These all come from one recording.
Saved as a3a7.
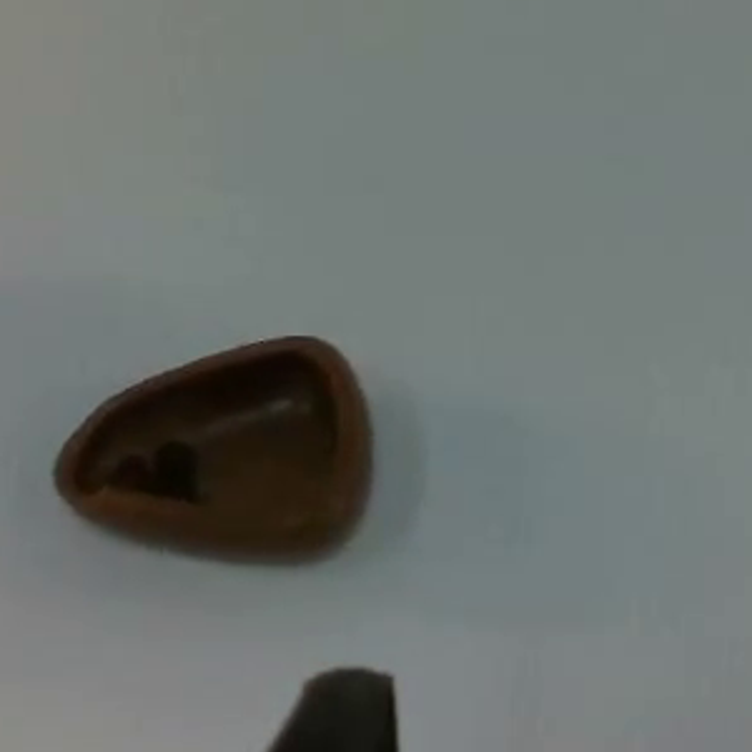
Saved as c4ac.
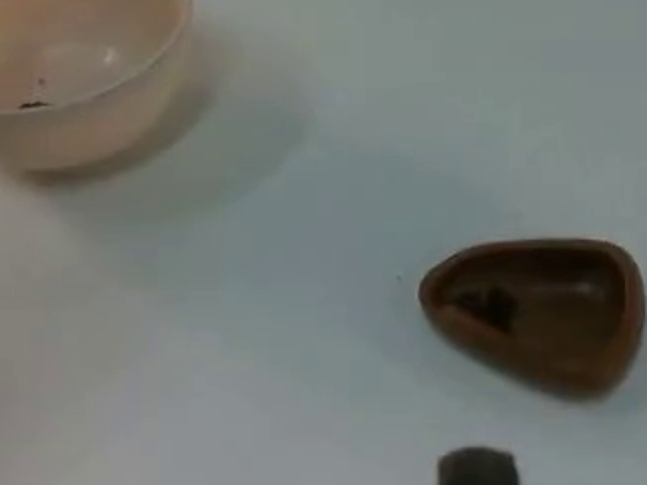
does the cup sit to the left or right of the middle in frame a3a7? left
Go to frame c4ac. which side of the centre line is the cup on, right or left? right
